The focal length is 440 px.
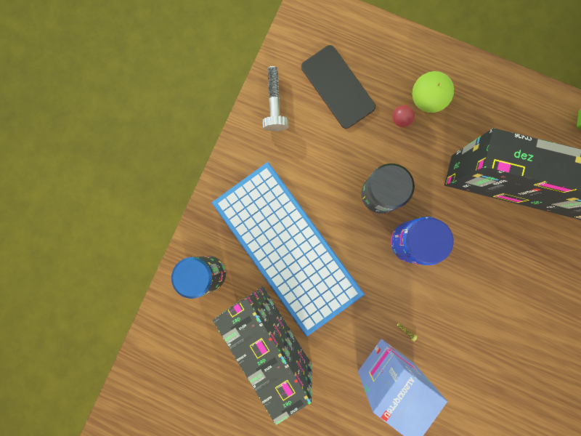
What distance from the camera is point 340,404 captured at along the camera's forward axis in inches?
31.01

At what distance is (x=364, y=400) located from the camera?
0.79 metres

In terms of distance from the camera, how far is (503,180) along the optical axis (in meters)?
0.66

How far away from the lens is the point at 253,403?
795 millimetres

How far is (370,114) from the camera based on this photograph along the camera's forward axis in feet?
2.69

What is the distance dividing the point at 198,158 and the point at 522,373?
1313mm

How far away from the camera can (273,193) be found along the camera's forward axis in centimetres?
80.6

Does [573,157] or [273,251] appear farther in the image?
[273,251]

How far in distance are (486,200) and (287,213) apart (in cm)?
36.6

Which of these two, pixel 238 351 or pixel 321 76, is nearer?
pixel 238 351

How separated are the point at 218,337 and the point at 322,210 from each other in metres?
0.30

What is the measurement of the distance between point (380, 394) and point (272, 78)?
1.845 feet

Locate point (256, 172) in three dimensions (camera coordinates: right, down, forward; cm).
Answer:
(-6.3, -8.4, 81.0)

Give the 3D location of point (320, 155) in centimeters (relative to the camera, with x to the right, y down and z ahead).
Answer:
(5.7, -11.8, 82.0)

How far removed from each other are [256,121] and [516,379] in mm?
663

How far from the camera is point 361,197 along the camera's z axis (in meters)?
0.81

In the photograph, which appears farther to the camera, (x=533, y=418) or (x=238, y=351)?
(x=533, y=418)

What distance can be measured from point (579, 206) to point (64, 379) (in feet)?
5.80

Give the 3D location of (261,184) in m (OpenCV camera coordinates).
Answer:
(-0.054, -0.061, 0.805)

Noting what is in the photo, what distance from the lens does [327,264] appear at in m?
0.79

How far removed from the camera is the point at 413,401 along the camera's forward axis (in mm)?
591
